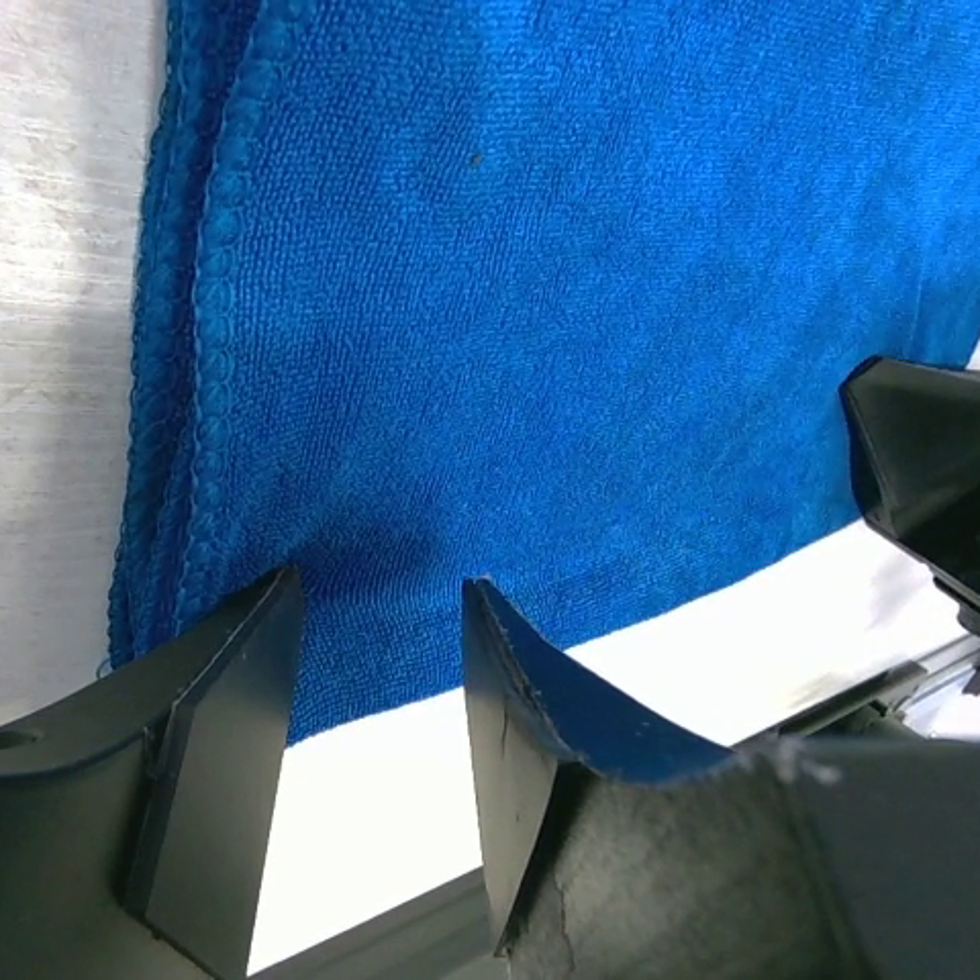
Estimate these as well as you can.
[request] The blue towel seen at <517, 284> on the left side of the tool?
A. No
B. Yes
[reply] A. No
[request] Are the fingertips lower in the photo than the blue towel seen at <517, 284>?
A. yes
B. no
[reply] A. yes
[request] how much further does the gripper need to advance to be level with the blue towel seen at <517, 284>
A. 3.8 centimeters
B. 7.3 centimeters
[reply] A. 3.8 centimeters
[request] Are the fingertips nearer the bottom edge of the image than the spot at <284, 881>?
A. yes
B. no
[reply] B. no
